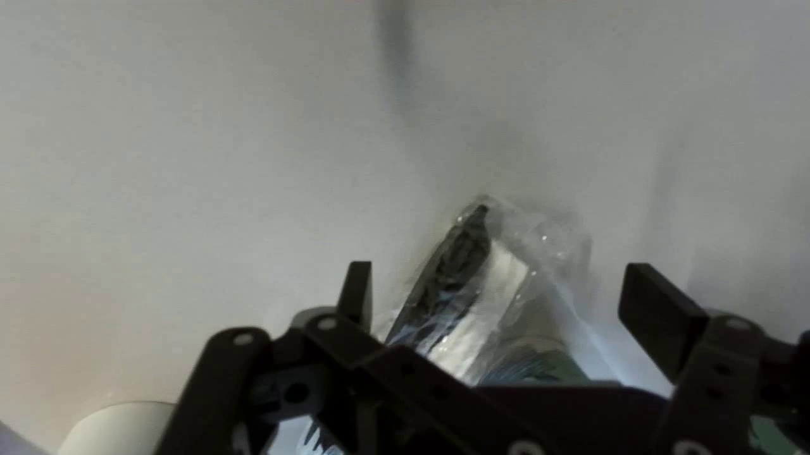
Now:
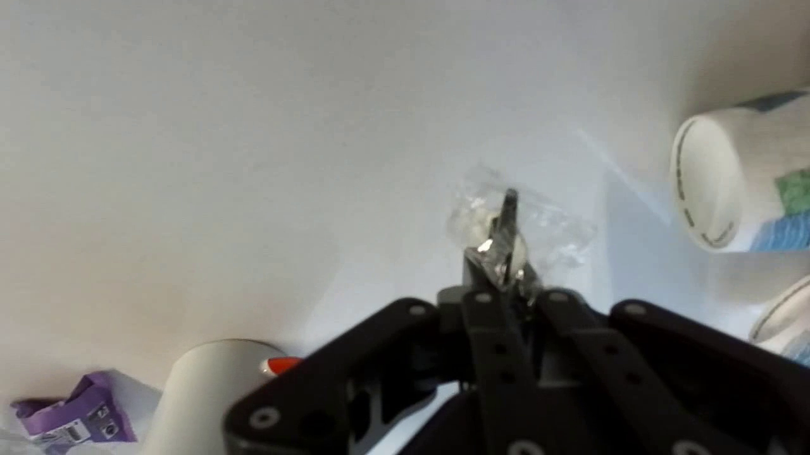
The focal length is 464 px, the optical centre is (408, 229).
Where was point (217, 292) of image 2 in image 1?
[165, 344]
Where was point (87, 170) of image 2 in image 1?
[57, 178]
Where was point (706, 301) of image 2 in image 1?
hidden
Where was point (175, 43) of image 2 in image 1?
[217, 67]
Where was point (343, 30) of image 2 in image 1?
[399, 99]
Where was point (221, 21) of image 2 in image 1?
[275, 58]
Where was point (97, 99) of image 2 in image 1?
[102, 104]
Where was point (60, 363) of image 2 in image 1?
out of view
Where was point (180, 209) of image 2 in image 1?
[155, 244]
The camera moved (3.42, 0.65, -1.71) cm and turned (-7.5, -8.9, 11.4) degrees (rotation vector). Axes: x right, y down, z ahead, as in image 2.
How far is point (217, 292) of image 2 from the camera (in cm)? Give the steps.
In image 1: (165, 344)
Lens distortion: small
Without the rotation = (165, 344) rotated by (7.5, 8.9, -11.4) degrees = (274, 311)
Parallax in x = 274 - 217 = 57 px
Pixels from centre = 274 - 408 = -134 px
Depth = (focal length · move right - pixels from centre · move ahead) / parallax = (464 · 3.42 - (-134) · (-1.71)) / 57 = (1586.88 - 229.14) / 57 = 1357.74 / 57 = 23.8 cm
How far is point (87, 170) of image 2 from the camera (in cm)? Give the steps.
In image 1: (57, 178)
Lens distortion: small
Without the rotation = (57, 178) rotated by (7.5, 8.9, -11.4) degrees = (147, 182)
Parallax in x = 147 - 87 = 60 px
Pixels from centre = 147 - 408 = -261 px
Depth = (focal length · move right - pixels from centre · move ahead) / parallax = (464 · 3.42 - (-261) · (-1.71)) / 60 = (1586.88 - 446.31) / 60 = 1140.57 / 60 = 19.0 cm
